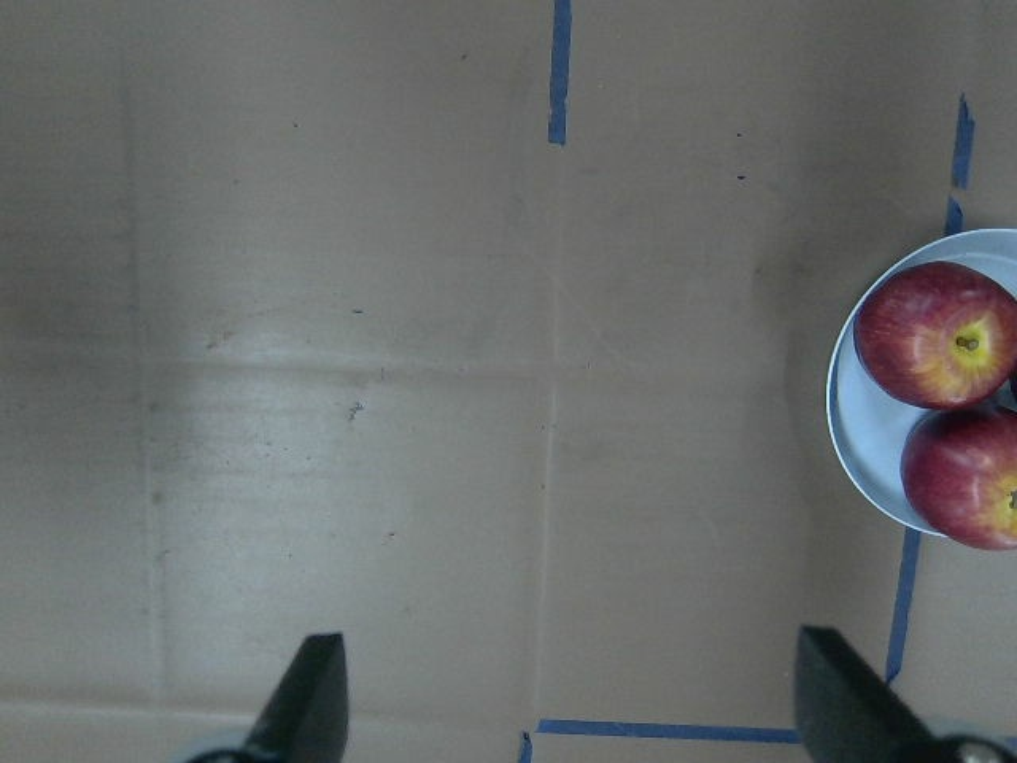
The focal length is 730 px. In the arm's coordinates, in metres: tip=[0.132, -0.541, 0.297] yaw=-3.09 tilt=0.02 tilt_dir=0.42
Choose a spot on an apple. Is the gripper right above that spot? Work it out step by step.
Apple: at (938, 326)
Where the gripper would land: (542, 427)
Error right in the image ≈ 0.201 m
Error up in the image ≈ 0.063 m
Image right, in the arm's axes = (cos(yaw), sin(yaw)) = (cos(-3.09), sin(-3.09)) = (-0.999, -0.052)
Image up, in the arm's axes = (-sin(yaw), cos(yaw)) = (0.052, -0.999)
Move = error right × image right + error up × image up = 0.201 × (-0.999, -0.052) + 0.063 × (0.052, -0.999) = (-0.198, -0.073) m
New position = tip + move = (0.132, -0.541) + (-0.198, -0.073) = (-0.066, -0.614) m
Length of the move = √((-0.198)² + (-0.073)²) = 0.211 m
Lined up (within 0.02 m)? 0.211 ≥ 0.02, so no
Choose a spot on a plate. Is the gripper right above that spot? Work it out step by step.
Plate: at (870, 425)
Where the gripper would land: (542, 427)
Error right in the image ≈ 0.199 m
Error up in the image ≈ 0.001 m
Image right, in the arm's axes = (cos(yaw), sin(yaw)) = (cos(-3.09), sin(-3.09)) = (-0.999, -0.052)
Image up, in the arm's axes = (-sin(yaw), cos(yaw)) = (0.052, -0.999)
Move = error right × image right + error up × image up = 0.199 × (-0.999, -0.052) + 0.001 × (0.052, -0.999) = (-0.199, -0.011) m
New position = tip + move = (0.132, -0.541) + (-0.199, -0.011) = (-0.067, -0.552) m
Length of the move = √((-0.199)² + (-0.011)²) = 0.199 m
Lined up (within 0.02 m)? 0.199 ≥ 0.02, so no
